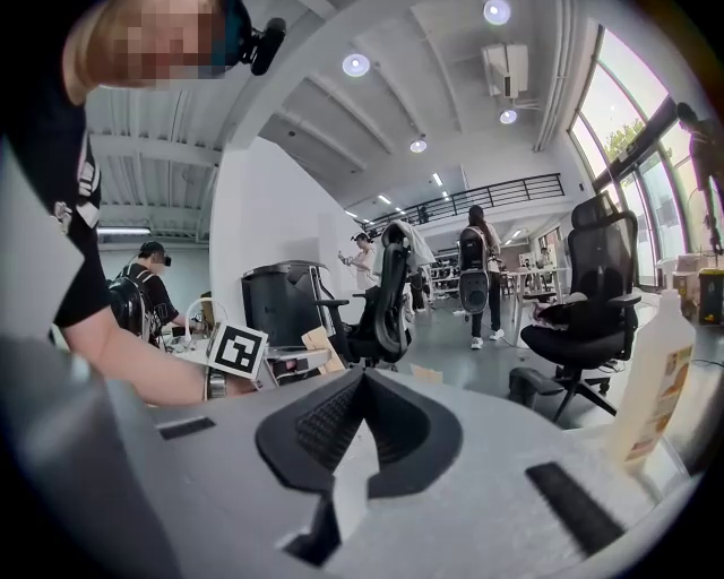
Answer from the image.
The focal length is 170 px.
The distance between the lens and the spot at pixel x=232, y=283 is 4.0ft.
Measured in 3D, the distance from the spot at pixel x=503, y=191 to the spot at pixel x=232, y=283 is 21.1ft.
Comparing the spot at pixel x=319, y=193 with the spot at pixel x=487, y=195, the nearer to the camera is the spot at pixel x=319, y=193.
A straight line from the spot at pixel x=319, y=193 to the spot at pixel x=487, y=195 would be 15.8ft long.
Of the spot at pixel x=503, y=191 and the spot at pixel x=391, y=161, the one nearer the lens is the spot at pixel x=503, y=191.
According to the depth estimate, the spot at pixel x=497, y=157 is 12.0ft from the camera.
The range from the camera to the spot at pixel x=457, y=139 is 13.2ft.
